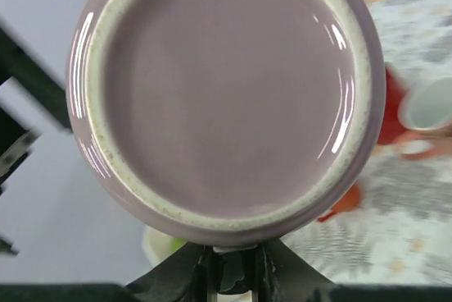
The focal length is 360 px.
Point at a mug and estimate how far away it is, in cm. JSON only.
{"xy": [440, 112], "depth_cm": 37.2}
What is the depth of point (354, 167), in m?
0.094
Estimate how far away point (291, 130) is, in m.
0.094
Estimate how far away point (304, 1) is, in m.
0.091
